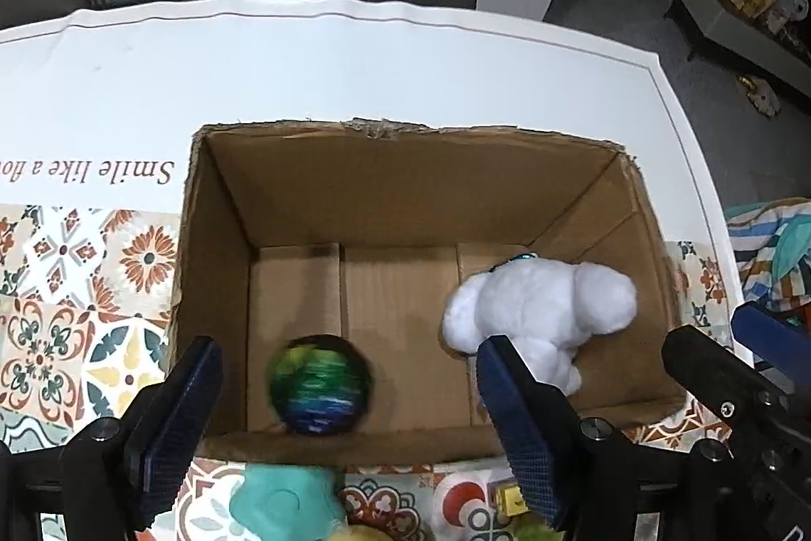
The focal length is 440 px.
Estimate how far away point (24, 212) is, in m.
0.335
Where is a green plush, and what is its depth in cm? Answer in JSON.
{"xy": [536, 534], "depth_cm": 21.2}
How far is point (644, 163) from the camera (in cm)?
40.3
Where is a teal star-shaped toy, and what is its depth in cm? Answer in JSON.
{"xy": [286, 515], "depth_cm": 23.1}
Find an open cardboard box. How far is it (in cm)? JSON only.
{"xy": [403, 166], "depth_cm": 23.2}
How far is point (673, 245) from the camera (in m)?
0.360
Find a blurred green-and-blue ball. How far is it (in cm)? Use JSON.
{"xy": [321, 383], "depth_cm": 23.6}
